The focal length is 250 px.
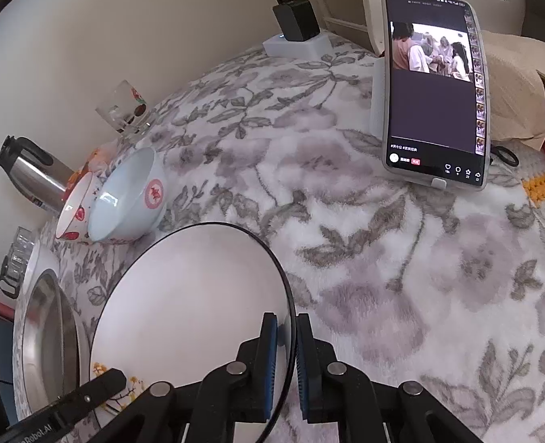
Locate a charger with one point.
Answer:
(294, 23)

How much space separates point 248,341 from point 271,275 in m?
0.048

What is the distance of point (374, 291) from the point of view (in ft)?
0.431

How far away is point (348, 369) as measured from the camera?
0.225 feet

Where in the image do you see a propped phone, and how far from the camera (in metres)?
(435, 87), 0.123 metres

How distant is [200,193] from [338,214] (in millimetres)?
139

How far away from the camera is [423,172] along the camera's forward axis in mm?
141

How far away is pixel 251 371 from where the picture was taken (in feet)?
0.245

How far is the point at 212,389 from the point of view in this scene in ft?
0.198

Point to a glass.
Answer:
(125, 107)

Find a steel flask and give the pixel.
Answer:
(32, 172)

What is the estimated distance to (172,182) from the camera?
273 mm

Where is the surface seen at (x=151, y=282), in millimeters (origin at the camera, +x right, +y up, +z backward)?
(-105, -50, -191)

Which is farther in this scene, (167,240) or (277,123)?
(277,123)

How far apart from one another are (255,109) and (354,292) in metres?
0.240

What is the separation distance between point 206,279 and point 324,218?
95 mm

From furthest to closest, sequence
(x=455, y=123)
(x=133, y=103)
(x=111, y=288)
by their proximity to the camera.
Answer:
(x=133, y=103) → (x=111, y=288) → (x=455, y=123)

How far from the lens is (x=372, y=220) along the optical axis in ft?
0.503

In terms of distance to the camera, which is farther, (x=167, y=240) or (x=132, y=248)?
(x=132, y=248)

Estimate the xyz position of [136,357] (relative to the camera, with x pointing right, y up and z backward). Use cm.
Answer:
(-11.8, -11.0, -16.4)

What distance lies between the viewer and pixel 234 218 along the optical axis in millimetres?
202
